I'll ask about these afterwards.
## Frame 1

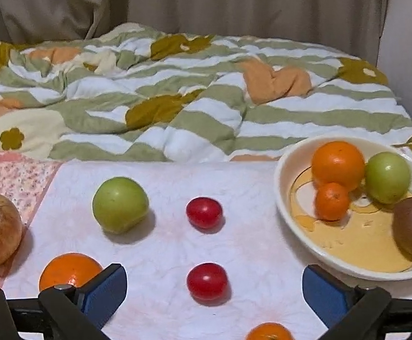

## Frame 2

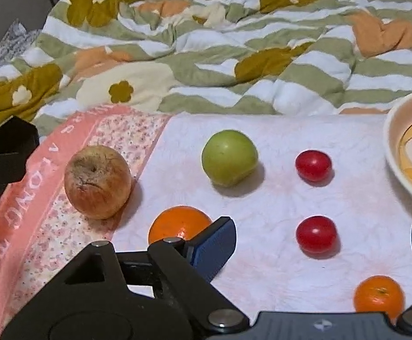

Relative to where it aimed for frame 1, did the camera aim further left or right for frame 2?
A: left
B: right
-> A
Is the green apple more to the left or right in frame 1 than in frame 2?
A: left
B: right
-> A
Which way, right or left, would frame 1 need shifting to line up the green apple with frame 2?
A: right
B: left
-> A
